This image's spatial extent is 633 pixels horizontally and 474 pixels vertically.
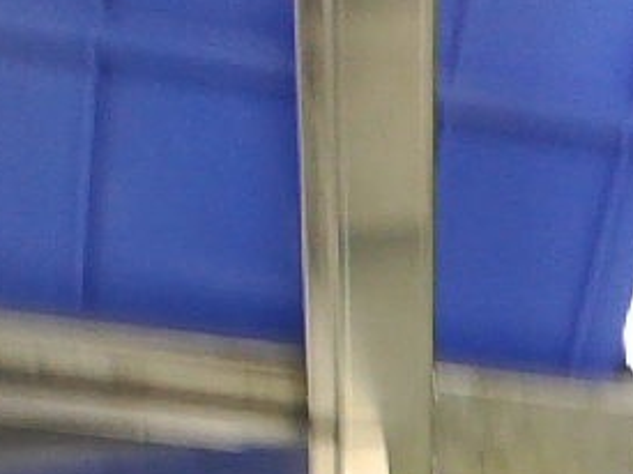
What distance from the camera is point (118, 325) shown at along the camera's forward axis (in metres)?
0.65

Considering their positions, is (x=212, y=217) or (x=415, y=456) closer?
(x=415, y=456)

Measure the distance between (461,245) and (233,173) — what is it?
13.6 cm

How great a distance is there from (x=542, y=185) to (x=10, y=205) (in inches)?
11.70

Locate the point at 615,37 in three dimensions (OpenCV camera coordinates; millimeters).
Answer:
(160, -106, 616)

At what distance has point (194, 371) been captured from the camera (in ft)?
2.05

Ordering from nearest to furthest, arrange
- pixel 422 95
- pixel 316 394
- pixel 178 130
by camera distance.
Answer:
pixel 422 95 → pixel 316 394 → pixel 178 130

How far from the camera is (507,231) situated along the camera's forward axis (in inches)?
25.52

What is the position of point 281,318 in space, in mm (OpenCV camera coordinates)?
(-20, 48, 660)

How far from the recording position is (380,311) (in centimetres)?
55.9

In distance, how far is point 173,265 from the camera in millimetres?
653

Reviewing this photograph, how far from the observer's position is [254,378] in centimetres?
62.2

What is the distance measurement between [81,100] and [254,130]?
3.68 inches

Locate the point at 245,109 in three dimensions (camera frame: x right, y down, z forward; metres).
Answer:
(-0.038, -0.068, 0.621)

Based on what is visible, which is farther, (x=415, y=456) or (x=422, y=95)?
(x=415, y=456)

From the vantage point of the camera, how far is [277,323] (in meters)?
0.66

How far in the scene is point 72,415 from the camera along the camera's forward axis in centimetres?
58.9

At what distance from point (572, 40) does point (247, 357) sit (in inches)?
9.62

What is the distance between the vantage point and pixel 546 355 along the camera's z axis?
668 millimetres

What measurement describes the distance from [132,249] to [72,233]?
0.03 metres

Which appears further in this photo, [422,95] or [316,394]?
[316,394]

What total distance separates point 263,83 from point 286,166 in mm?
48

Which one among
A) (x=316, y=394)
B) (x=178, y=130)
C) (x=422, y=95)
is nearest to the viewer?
(x=422, y=95)
